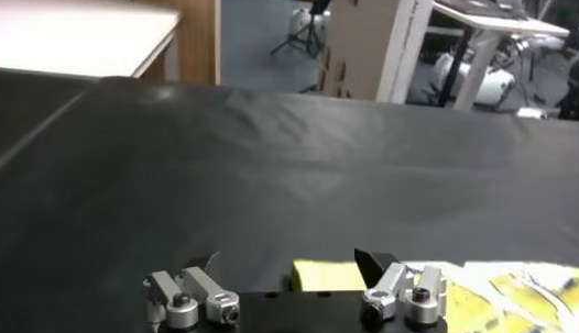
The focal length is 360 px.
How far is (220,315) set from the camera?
149mm

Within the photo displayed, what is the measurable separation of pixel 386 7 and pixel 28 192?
45.33 inches

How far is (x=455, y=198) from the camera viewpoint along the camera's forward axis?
0.40m

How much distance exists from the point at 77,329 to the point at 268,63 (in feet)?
10.16

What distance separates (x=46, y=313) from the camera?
223 millimetres

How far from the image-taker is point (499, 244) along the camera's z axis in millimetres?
349

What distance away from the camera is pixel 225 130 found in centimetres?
45.0

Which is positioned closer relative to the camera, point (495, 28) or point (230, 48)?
point (495, 28)

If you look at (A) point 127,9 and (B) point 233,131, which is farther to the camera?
(A) point 127,9

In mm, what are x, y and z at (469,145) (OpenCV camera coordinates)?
(252, -29, 515)

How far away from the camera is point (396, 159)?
453 millimetres

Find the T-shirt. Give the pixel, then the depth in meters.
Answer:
(495, 310), 0.277 meters

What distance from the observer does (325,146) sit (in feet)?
1.48

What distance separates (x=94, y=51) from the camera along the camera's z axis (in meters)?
0.64

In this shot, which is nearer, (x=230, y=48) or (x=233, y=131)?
(x=233, y=131)

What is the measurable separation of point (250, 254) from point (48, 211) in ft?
0.57

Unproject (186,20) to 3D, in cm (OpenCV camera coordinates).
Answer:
(-29.1, -41.1, 101.3)

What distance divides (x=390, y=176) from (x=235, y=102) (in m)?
0.24
